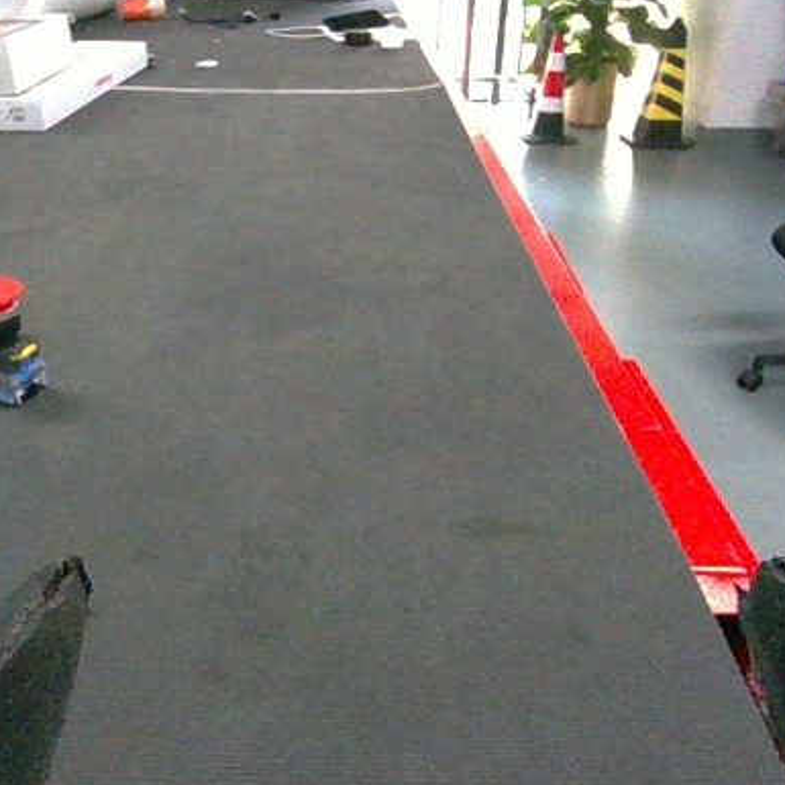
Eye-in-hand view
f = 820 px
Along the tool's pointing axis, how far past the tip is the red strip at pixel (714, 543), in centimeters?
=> 26.6 centimeters
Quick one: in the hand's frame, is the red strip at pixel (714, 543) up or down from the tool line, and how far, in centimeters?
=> 21.6 centimeters down
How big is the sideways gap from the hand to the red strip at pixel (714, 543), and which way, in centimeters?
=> 19.0 centimeters to the right
